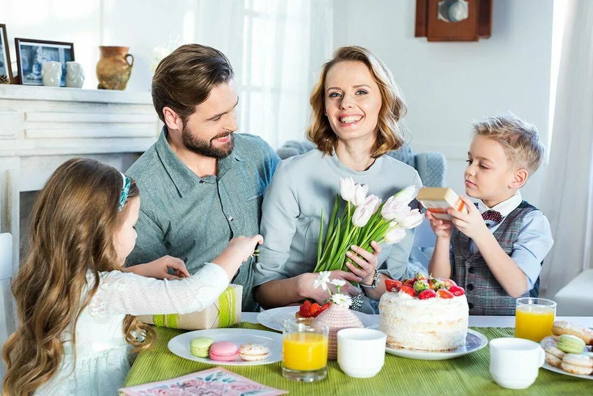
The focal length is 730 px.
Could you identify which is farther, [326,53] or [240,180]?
[326,53]

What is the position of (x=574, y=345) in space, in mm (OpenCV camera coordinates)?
(525, 279, 1376)

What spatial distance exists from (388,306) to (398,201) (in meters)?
0.30

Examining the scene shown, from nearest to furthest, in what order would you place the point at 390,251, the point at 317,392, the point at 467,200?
the point at 317,392, the point at 467,200, the point at 390,251

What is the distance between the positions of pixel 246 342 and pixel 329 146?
751 millimetres

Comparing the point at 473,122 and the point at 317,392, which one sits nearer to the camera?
the point at 317,392

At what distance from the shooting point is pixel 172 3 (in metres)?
4.20

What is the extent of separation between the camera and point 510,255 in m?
1.97

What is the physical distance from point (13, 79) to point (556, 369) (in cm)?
255

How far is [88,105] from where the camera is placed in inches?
128

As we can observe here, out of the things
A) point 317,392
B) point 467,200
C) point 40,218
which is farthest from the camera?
point 467,200

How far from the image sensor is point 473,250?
203cm

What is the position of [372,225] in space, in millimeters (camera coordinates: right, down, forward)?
(188, 67, 1797)

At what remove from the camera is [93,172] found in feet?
4.89

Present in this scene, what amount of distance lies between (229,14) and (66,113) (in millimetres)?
1428

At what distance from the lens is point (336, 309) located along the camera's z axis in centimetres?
144

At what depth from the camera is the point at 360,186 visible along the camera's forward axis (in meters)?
1.79

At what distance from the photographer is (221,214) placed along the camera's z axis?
85.4 inches

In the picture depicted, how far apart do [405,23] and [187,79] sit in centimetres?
298

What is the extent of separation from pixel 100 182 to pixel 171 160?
67 centimetres

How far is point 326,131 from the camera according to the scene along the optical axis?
6.95ft

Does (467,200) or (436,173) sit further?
(436,173)

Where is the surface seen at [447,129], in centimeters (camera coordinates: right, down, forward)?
(99, -45, 477)
